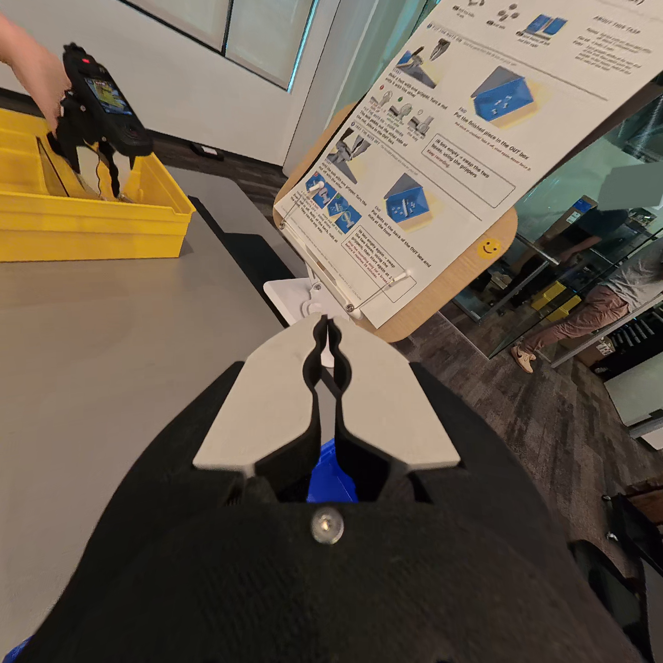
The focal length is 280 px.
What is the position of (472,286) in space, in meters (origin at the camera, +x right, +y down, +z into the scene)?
(1.962, -0.622, 3.870)

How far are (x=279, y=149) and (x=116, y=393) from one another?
3.679m

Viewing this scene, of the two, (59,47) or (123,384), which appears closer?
(123,384)

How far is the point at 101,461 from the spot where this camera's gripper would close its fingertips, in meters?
0.282

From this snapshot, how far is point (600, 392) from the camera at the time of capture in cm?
342.4

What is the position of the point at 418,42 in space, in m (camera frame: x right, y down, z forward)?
(0.119, -0.398, 0.383)

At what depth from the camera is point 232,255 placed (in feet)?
1.903

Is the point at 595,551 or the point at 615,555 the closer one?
the point at 595,551

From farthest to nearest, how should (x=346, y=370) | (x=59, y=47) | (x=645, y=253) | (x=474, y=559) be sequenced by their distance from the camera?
(x=645, y=253)
(x=59, y=47)
(x=346, y=370)
(x=474, y=559)

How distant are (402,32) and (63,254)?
446.1cm

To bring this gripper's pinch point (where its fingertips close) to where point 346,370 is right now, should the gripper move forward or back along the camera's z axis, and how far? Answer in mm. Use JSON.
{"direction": "back", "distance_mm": 50}

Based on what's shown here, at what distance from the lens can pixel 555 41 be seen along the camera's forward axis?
307 millimetres

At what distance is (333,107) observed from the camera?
282.3cm

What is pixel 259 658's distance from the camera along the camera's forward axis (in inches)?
1.45

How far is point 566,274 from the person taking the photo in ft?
11.568

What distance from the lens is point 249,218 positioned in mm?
716

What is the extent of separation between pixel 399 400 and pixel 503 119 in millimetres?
399

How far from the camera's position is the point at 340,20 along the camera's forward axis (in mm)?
2575

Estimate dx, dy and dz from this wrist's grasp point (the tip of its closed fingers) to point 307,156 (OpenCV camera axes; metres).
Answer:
(-0.039, -0.289, 0.325)

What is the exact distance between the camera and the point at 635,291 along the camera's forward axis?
7.124 ft

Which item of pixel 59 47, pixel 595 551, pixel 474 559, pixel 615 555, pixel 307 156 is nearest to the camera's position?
pixel 474 559

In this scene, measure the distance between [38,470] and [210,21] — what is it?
3.273 m

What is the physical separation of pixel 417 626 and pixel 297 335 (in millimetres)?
85

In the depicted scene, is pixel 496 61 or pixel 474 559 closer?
pixel 474 559

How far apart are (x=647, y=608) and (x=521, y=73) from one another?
101.1 centimetres

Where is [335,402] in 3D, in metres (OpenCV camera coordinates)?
(0.007, 0.114, 0.449)

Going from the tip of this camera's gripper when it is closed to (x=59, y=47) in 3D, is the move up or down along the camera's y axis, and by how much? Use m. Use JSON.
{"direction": "up", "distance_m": 1.837}
